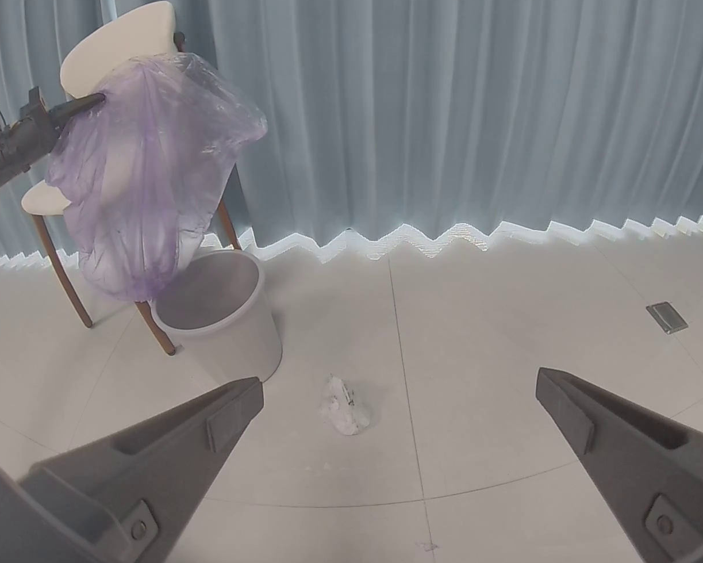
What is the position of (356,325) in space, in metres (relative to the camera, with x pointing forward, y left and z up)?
(0.759, -0.010, -0.111)

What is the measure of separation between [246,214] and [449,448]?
930 mm

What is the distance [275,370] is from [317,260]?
1.310 feet

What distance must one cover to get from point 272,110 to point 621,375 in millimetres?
1154

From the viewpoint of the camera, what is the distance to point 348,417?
1.774ft

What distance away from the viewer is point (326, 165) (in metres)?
0.837

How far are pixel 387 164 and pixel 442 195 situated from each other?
0.193m

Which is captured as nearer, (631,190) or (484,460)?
(484,460)

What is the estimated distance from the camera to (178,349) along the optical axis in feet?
2.456

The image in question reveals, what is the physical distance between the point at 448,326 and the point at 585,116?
2.540 feet

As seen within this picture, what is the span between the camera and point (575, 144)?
71.4cm

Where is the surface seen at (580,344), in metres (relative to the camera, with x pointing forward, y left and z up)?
(0.605, -0.555, -0.175)

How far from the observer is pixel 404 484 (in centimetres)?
47.8

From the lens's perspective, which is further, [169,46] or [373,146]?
[373,146]

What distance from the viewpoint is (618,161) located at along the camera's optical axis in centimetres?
72.5

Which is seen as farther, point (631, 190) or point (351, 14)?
point (631, 190)

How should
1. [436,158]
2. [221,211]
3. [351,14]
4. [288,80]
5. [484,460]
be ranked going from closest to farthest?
[484,460] → [351,14] → [288,80] → [436,158] → [221,211]

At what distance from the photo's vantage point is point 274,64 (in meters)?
0.674

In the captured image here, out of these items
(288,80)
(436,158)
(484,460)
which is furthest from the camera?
(436,158)

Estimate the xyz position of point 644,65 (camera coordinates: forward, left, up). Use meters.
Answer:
(0.494, -0.898, 0.653)

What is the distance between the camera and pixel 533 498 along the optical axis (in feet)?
1.328

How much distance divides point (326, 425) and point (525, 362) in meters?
0.454

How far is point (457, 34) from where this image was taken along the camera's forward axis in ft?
1.771
